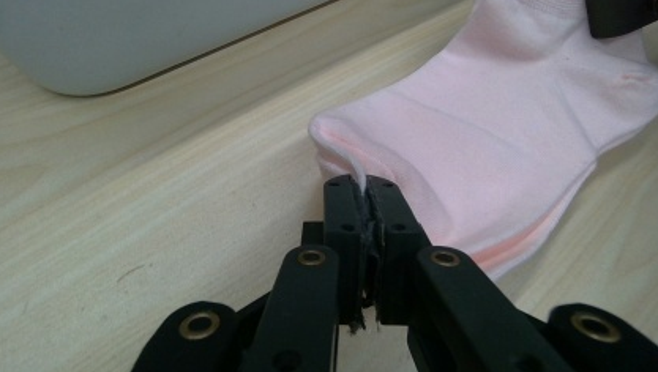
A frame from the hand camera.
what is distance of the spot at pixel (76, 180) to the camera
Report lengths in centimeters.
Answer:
13.2 centimeters
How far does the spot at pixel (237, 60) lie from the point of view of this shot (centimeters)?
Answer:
17.3 centimeters
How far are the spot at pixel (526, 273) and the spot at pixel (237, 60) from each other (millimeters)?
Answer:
161 millimeters
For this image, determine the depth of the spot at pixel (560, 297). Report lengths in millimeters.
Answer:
133 millimeters
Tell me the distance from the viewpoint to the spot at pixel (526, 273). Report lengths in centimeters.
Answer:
12.6 centimeters
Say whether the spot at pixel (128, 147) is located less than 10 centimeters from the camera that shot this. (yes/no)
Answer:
No
